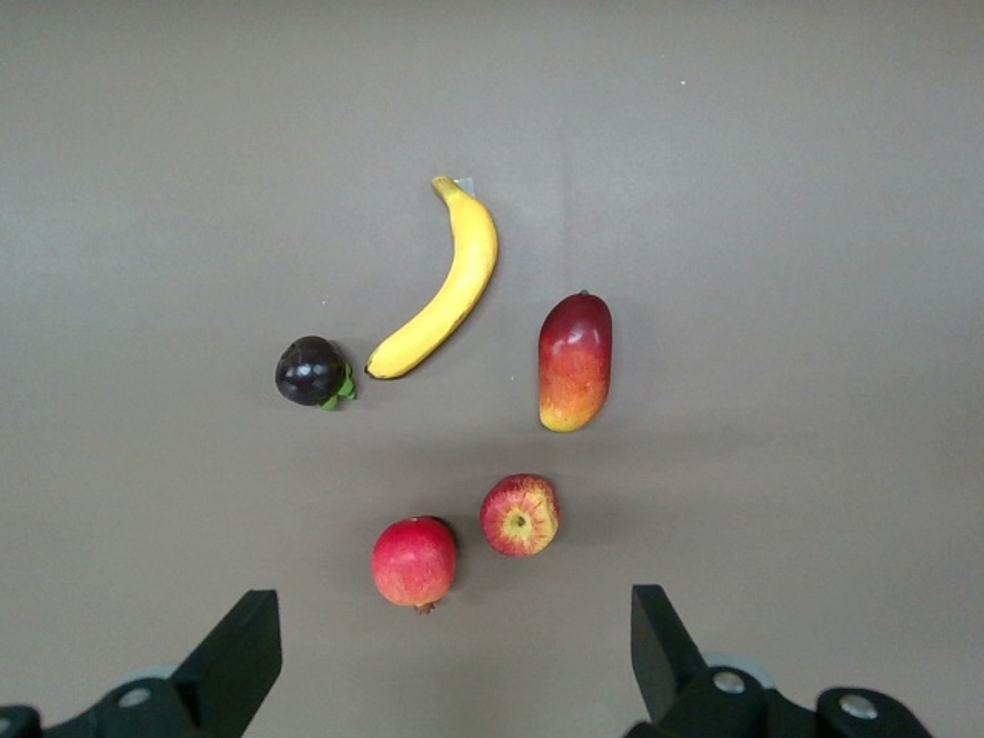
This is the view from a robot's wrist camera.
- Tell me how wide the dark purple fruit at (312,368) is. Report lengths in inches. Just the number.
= 2.4
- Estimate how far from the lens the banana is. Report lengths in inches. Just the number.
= 20.4
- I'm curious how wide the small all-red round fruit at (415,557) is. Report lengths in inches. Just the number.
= 2.9
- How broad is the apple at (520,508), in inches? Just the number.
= 2.7
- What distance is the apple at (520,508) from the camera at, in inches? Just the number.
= 20.0
